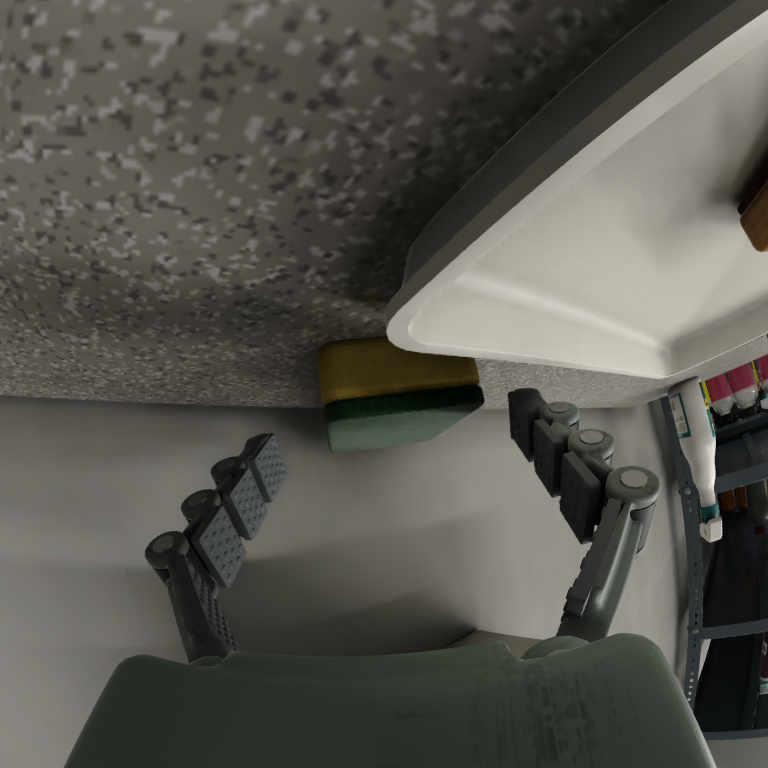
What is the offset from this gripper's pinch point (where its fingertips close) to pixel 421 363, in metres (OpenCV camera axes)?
(0.011, -0.033, -0.010)

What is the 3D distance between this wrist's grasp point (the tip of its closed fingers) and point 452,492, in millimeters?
150

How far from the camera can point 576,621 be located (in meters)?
0.050

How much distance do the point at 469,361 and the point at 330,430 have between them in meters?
0.062

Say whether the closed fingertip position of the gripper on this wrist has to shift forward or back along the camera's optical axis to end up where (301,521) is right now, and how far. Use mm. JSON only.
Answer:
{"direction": "forward", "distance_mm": 53}

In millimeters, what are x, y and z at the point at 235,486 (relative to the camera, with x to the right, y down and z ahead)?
(-52, 36, 115)

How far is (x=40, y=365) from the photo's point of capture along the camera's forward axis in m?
0.103

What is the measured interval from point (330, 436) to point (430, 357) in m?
0.056

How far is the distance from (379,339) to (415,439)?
0.284ft

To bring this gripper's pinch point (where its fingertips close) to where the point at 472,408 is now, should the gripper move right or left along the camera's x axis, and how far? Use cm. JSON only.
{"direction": "right", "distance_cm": 3.3}

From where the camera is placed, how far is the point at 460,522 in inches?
10.56

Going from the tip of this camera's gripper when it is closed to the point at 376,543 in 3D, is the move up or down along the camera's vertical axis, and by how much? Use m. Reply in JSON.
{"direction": "down", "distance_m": 0.081}

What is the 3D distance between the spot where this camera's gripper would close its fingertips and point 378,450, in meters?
0.104

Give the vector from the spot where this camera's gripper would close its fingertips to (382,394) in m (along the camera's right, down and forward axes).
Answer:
(-0.004, -0.021, -0.013)

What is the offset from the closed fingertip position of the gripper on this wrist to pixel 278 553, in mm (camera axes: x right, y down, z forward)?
(-64, 73, 38)

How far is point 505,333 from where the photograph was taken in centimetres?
10.9

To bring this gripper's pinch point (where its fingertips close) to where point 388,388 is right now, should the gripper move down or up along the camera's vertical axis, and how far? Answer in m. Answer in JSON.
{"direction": "up", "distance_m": 0.023}

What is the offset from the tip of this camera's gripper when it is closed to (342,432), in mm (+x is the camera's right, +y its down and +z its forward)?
(-21, -4, 3)

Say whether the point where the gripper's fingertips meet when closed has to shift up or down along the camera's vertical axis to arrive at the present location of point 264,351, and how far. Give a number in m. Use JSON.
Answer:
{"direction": "up", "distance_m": 0.038}

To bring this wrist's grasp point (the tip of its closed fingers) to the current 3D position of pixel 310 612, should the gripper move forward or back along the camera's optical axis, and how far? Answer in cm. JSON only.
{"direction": "forward", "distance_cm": 3.4}
